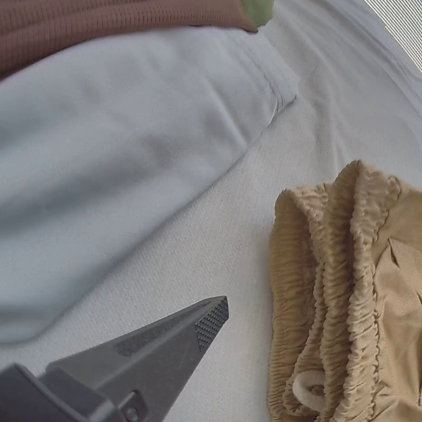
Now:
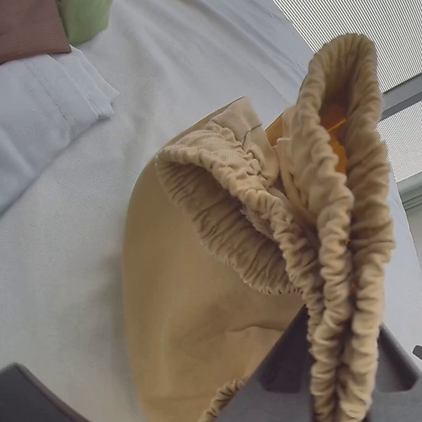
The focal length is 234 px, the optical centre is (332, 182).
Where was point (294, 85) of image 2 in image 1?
[401, 81]
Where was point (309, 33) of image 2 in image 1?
[391, 31]
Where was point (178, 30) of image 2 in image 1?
[317, 26]
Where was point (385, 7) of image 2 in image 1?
out of view
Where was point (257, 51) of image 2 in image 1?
[371, 48]
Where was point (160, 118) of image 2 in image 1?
[332, 105]
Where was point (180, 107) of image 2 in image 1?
[343, 97]
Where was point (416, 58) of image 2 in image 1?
out of view
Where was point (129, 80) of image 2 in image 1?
[299, 67]
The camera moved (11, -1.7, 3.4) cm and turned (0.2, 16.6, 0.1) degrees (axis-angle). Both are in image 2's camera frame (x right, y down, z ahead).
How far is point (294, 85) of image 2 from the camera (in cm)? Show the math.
In image 1: (401, 81)
Lens distortion: too large to triangulate
Depth by eye ~ 58.5 cm
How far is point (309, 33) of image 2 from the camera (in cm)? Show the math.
In image 1: (391, 31)
Lens distortion: too large to triangulate
Depth by eye ~ 108.5 cm
